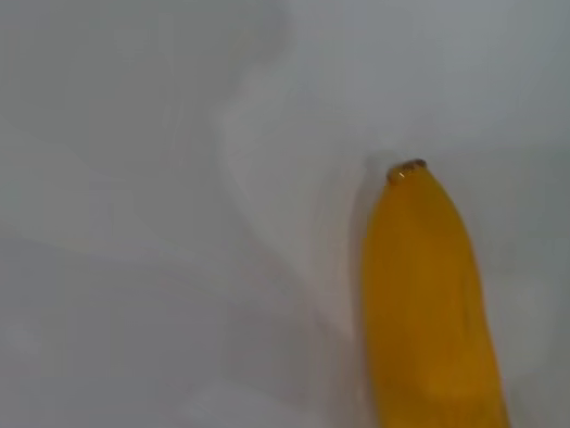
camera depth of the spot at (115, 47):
18.3 centimeters
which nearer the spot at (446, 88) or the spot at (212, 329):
The spot at (212, 329)
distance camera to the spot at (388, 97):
21.5 centimeters
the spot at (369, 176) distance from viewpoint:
20.9 centimeters
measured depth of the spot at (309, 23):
20.6 centimeters
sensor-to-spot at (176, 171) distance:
18.6 centimeters
